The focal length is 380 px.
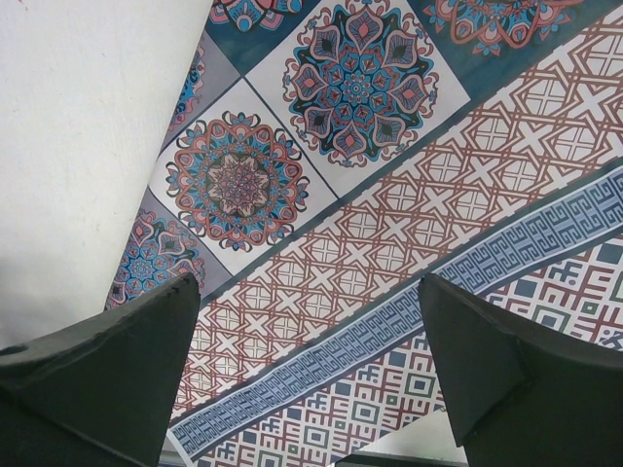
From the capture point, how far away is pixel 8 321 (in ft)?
1.28

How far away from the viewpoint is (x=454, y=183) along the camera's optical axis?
27.5cm

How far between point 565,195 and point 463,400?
21.8 cm

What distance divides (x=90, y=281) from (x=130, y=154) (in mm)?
136

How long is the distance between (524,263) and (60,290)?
1.377 feet

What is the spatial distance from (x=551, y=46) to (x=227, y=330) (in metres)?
0.33

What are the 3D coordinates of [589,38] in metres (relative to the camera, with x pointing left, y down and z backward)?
(-0.169, -0.121, -0.229)

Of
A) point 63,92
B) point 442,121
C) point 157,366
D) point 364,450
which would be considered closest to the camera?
point 157,366

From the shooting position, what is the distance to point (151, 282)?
1.132 feet

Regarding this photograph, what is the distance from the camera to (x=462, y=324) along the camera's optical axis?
107mm

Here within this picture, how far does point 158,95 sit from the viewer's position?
11.66 inches

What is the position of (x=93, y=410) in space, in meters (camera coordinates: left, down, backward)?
(0.046, 0.037, -0.079)

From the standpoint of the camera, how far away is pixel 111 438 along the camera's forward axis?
0.09 meters

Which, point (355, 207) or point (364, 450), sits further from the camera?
point (364, 450)

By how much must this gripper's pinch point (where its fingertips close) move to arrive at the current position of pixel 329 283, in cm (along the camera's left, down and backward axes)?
(-1.6, 2.3, -17.5)

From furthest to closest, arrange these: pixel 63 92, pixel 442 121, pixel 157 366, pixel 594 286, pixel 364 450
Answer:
1. pixel 364 450
2. pixel 63 92
3. pixel 594 286
4. pixel 442 121
5. pixel 157 366

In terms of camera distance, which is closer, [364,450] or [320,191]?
[320,191]

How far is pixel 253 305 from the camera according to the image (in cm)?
34.2

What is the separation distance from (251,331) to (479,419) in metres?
0.28

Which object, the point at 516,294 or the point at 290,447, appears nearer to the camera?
the point at 516,294

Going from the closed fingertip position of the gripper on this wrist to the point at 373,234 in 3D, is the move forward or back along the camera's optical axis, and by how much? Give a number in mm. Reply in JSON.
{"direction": "forward", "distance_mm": 154}

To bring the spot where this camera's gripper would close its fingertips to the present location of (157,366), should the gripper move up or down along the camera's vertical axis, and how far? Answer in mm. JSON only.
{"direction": "down", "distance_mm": 22}

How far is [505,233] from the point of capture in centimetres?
28.6

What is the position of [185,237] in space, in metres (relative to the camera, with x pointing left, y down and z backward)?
(0.110, 0.001, -0.327)

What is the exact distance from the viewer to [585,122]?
0.24 meters

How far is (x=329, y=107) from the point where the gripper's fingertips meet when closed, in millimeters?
162
